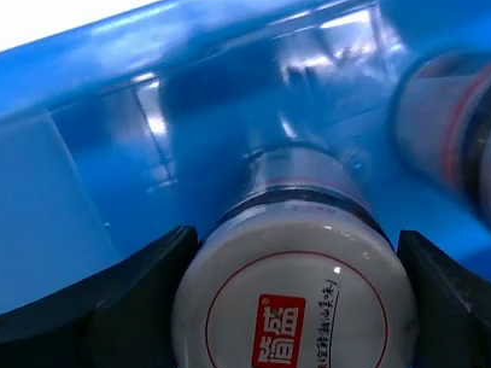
the bottle near [294, 320] distance from viewpoint: 0.107 m
